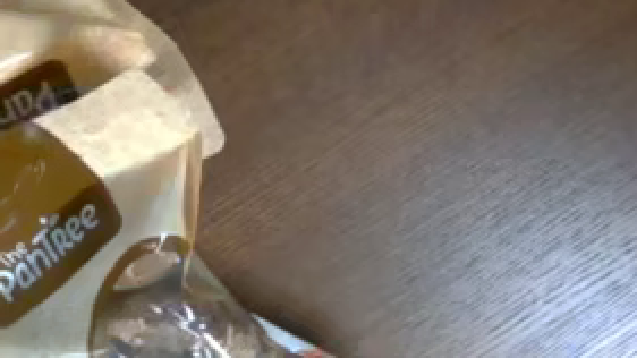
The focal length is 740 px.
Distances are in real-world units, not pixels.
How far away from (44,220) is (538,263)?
211 millimetres

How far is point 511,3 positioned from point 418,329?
0.14 m

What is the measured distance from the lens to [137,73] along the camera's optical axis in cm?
24.0

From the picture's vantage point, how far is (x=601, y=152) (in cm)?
34.2

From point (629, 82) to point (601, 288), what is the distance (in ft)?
0.29

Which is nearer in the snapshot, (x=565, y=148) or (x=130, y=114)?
(x=130, y=114)

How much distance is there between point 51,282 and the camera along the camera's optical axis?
0.27m

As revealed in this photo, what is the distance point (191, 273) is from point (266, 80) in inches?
3.44

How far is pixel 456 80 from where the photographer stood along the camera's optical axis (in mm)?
326

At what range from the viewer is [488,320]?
34.4 cm

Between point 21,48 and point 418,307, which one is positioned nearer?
point 21,48

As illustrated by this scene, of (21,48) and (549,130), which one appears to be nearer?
(21,48)

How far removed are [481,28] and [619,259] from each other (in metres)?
0.12

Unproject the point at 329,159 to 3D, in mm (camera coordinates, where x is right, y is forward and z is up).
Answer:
(4, 322, 8)

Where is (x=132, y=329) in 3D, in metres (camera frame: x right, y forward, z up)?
(-0.070, 0.273, -0.057)

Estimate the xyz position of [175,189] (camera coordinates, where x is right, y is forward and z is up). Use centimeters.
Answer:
(-5.4, 27.2, -0.4)

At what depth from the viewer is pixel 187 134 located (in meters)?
0.27

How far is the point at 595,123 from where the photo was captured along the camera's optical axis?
1.113 feet

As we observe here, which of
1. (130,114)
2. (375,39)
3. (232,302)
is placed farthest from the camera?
(375,39)

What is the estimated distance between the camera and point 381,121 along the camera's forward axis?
0.32m

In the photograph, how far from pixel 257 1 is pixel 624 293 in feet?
0.67

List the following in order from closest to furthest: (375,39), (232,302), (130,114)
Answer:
(130,114) < (232,302) < (375,39)

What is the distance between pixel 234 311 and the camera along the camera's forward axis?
0.926ft
